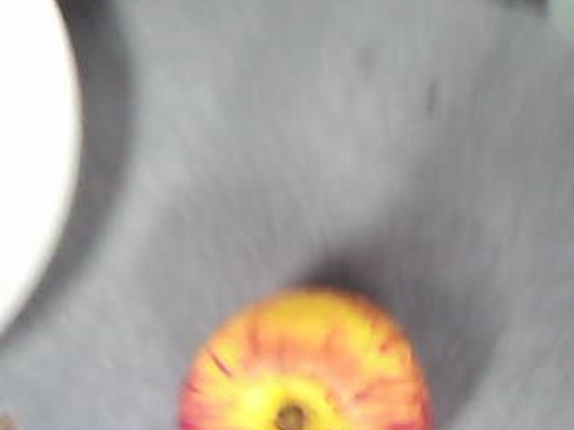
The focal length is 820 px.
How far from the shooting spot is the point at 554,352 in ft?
0.87

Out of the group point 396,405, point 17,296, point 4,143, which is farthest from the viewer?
point 4,143

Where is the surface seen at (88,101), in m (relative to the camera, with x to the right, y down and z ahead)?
(-0.068, -0.039, 0.287)

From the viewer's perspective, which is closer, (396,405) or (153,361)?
(396,405)

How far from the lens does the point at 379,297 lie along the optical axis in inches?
10.68

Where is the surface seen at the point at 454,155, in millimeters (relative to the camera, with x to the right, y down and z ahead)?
(56, -20, 277)

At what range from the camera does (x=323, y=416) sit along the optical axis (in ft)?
0.67

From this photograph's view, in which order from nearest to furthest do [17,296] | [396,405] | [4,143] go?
[396,405] < [17,296] < [4,143]

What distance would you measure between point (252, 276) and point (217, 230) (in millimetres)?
19

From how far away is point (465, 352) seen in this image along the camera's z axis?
0.27 m

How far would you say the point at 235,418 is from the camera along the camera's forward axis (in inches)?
8.15

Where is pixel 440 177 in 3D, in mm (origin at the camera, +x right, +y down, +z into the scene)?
(51, -13, 276)

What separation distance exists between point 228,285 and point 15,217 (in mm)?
72

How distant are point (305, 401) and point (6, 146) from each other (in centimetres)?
13.7

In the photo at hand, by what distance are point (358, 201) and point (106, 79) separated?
96mm

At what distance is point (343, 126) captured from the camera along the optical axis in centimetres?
28.0

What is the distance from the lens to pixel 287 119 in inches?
11.09

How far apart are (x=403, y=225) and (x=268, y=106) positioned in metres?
0.06

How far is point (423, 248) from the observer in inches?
10.73

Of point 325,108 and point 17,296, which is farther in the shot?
point 325,108

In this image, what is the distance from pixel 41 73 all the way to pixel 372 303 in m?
0.13

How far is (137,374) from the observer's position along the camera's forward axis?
0.27 meters

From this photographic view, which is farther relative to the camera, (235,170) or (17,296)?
(235,170)
